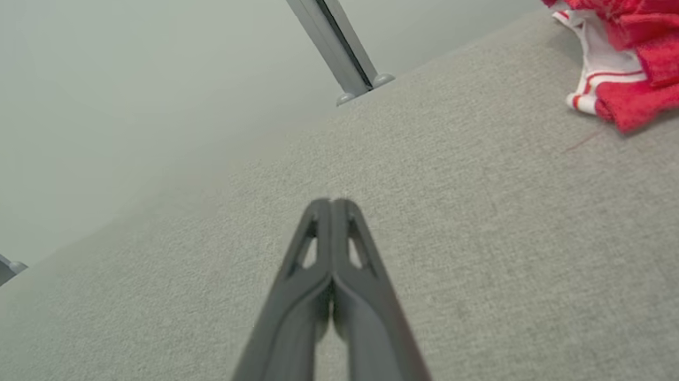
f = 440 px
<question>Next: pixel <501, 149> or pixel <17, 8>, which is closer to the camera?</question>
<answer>pixel <501, 149></answer>
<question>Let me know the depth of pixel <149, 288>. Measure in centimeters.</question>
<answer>35 cm</answer>
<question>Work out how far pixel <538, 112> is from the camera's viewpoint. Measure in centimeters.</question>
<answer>26 cm</answer>
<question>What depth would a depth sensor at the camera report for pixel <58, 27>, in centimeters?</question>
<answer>67 cm</answer>
